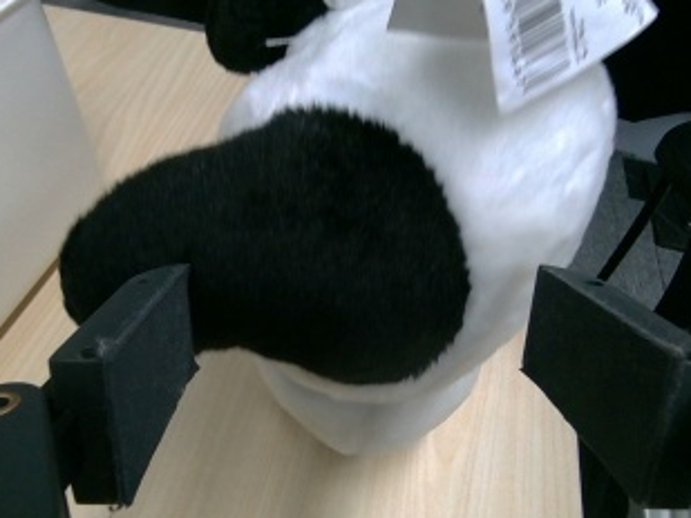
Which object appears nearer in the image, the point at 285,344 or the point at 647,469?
the point at 647,469

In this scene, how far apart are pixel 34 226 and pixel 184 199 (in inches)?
8.11

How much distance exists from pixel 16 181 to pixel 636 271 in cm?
130.8

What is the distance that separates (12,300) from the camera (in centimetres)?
26.3

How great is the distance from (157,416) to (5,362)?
24.1cm

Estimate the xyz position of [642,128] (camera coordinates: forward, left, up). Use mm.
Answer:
(1368, -810, 358)

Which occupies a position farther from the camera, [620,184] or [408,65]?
[620,184]

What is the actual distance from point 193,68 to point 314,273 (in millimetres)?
405

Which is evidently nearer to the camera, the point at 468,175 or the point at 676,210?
the point at 468,175

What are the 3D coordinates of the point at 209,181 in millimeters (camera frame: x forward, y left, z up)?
(114, 33, 18)

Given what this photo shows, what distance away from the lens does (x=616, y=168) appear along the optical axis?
56.78 inches

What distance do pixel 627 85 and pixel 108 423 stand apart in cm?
142.7

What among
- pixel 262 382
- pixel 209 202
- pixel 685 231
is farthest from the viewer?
pixel 685 231

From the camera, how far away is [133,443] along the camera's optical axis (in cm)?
6.8

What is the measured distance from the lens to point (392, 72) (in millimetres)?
123

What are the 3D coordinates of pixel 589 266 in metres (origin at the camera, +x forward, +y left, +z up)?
(1.213, -0.591, -0.019)

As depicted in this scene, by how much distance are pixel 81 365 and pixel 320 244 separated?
2.39 inches

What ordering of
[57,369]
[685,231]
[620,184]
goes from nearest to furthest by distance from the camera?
[57,369], [685,231], [620,184]

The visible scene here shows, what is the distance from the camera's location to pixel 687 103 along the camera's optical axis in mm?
1240

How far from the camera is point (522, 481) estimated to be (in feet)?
0.812

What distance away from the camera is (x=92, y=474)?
0.064 meters

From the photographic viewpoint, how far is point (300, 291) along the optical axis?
11.1cm

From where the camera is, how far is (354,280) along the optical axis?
112 mm
